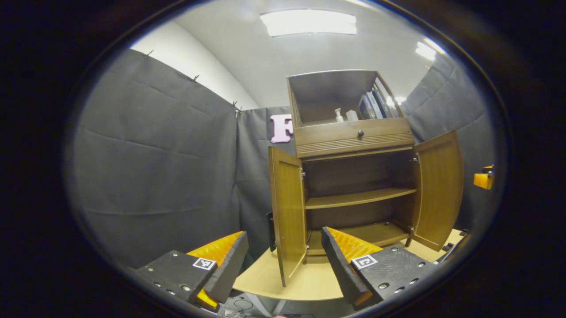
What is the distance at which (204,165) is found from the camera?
3.516ft

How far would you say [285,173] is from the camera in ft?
1.514

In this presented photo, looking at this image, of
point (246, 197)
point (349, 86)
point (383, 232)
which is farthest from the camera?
point (246, 197)

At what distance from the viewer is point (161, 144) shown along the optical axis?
0.720m

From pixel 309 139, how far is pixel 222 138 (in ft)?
3.372

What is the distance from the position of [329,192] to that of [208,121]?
1.284 metres

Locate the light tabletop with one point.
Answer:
(305, 282)

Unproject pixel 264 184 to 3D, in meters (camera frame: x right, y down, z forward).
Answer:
(-0.187, 0.271, 1.423)

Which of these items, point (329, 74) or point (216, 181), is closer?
point (329, 74)

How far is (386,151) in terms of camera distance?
1.801 ft

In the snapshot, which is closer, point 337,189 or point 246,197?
point 337,189

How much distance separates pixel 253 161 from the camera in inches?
58.25

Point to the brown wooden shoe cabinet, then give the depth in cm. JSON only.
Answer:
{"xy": [353, 139], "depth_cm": 60.2}

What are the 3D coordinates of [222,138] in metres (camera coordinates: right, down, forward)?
(-0.620, -0.266, 1.346)

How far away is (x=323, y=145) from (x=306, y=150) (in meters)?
0.084

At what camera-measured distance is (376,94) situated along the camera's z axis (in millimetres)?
723

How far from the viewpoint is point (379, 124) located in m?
0.567

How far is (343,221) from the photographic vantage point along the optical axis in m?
0.888

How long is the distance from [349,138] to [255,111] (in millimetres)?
1293
